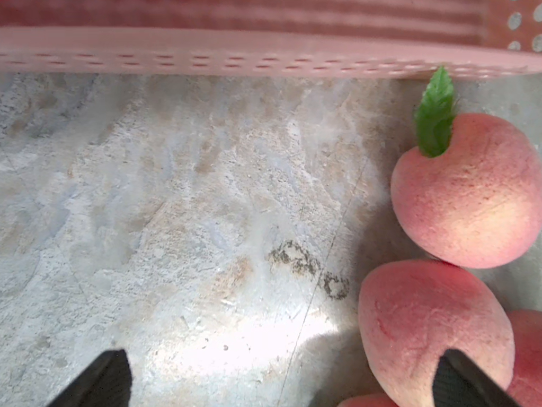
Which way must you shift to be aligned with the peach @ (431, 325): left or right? The peach @ (431, 325) lies to the gripper's right.
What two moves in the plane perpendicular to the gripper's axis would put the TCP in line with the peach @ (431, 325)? The gripper should go 7.1 cm right and 5.0 cm down.
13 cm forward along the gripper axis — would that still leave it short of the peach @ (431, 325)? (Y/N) N
